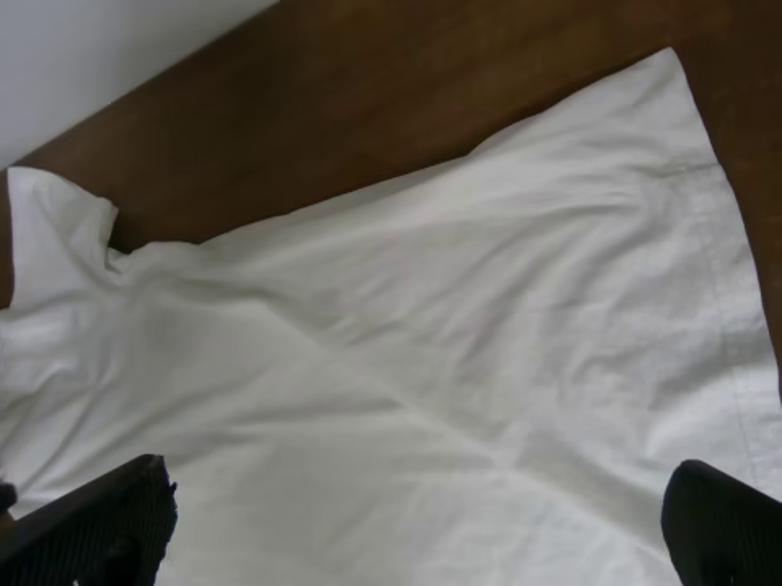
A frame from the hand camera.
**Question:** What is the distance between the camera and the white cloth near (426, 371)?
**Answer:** 33.4 cm, roughly.

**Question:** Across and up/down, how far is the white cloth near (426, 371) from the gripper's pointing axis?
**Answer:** Move 0.3 cm to the right and 11.4 cm down.

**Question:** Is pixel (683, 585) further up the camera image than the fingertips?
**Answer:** No.

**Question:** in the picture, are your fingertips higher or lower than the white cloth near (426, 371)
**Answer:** The fingertips are lower in the picture.

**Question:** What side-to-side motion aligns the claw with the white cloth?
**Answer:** About 0.3 cm to the right, I think.

